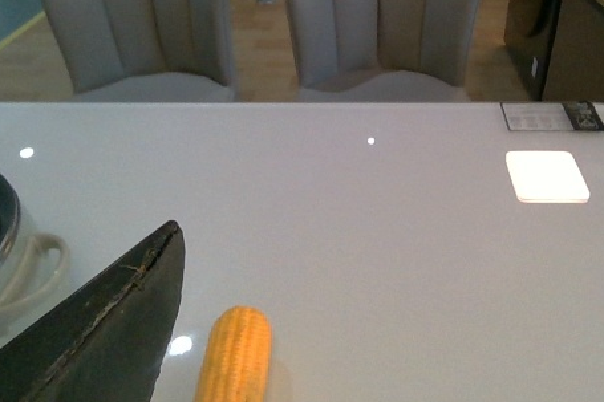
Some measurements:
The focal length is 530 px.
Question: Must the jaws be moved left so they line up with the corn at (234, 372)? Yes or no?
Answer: Yes

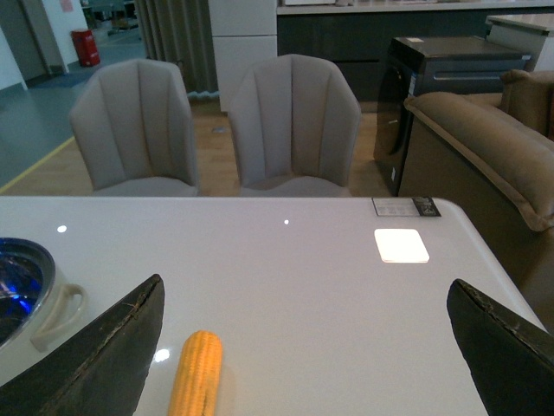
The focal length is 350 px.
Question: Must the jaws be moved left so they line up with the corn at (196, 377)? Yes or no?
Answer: Yes

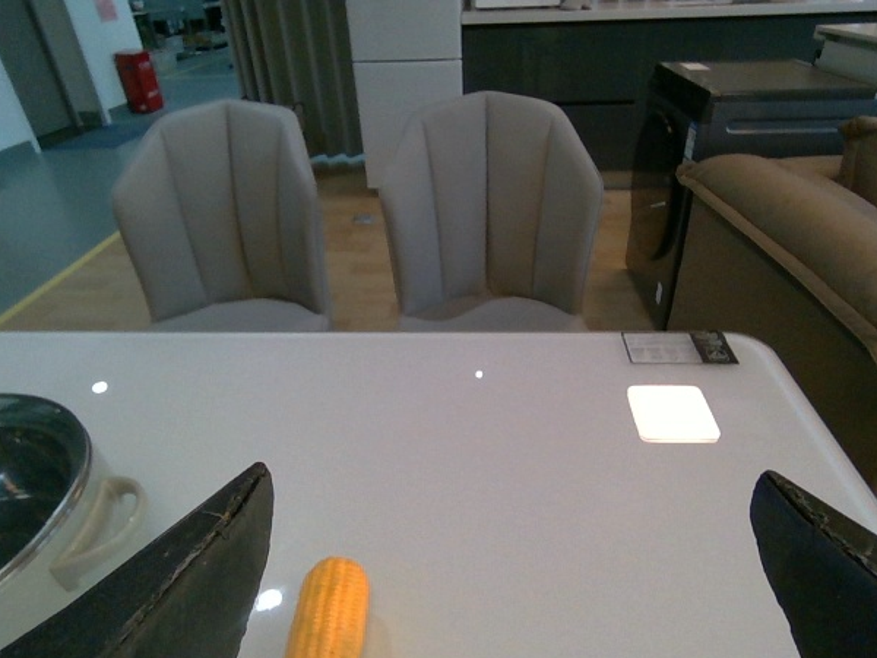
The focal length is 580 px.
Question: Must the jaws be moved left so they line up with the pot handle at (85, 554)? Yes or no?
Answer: Yes

